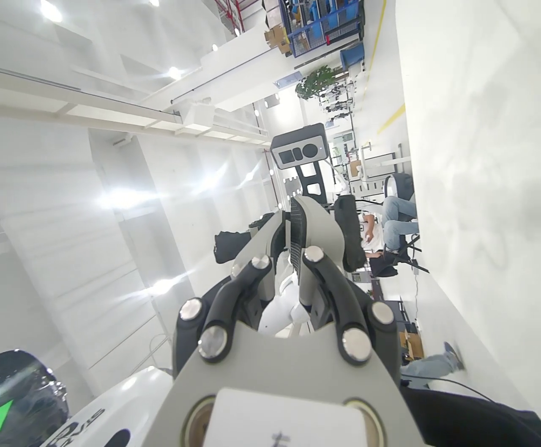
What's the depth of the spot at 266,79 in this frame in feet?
15.7
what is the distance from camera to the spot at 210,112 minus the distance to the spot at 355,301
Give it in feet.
16.7
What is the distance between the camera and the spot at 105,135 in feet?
12.9
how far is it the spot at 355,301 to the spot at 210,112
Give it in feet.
20.1
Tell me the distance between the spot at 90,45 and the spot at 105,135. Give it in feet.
5.0
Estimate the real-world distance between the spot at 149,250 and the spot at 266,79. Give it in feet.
16.2
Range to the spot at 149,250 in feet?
13.5
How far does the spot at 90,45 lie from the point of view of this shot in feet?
10.8
